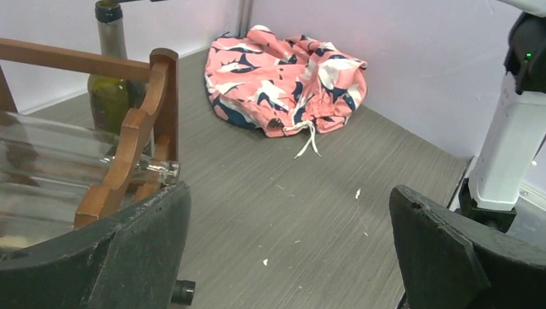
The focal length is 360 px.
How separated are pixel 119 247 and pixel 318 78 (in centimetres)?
71.3

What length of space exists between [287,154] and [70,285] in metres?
0.65

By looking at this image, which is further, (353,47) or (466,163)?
(353,47)

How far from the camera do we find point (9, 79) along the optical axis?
656 mm

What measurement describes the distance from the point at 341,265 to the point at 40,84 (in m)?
0.65

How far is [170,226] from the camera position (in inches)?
5.00

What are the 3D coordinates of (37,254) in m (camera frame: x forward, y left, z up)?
(0.077, 0.049, -0.021)

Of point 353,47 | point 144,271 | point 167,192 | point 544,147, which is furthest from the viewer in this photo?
point 353,47

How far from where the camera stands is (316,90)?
76.7 centimetres

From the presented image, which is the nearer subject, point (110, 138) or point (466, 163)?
point (110, 138)

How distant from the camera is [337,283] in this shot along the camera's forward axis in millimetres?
535

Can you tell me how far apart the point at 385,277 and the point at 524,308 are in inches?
21.24

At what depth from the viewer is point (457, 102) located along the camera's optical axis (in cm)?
78.3

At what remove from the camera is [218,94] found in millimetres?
775

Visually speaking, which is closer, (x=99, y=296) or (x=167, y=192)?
(x=99, y=296)

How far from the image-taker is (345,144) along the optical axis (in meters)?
0.78

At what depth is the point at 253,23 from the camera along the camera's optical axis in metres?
1.05

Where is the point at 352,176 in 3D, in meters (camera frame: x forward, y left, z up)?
(0.705, -0.159, -0.044)

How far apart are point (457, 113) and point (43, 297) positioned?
34.35 inches

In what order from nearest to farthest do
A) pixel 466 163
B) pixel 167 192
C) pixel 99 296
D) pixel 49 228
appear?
pixel 99 296
pixel 167 192
pixel 49 228
pixel 466 163

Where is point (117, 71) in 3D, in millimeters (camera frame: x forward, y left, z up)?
(420, 179, 96)

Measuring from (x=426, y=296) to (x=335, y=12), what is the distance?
34.20 inches

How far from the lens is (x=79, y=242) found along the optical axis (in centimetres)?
8.7
